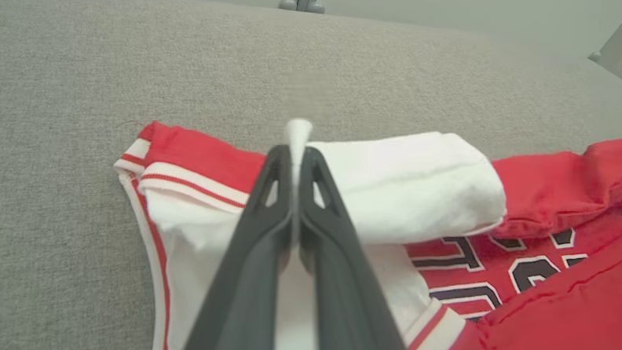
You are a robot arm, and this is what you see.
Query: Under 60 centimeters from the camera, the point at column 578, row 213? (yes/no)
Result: yes
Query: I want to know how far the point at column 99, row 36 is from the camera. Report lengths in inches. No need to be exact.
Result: ~11 inches
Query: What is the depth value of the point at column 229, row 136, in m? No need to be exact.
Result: ~0.26 meters
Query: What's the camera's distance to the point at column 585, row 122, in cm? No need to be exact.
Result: ~44 centimeters
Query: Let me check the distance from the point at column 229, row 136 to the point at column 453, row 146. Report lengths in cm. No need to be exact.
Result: ~15 centimeters
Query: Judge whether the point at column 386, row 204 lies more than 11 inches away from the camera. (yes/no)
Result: no
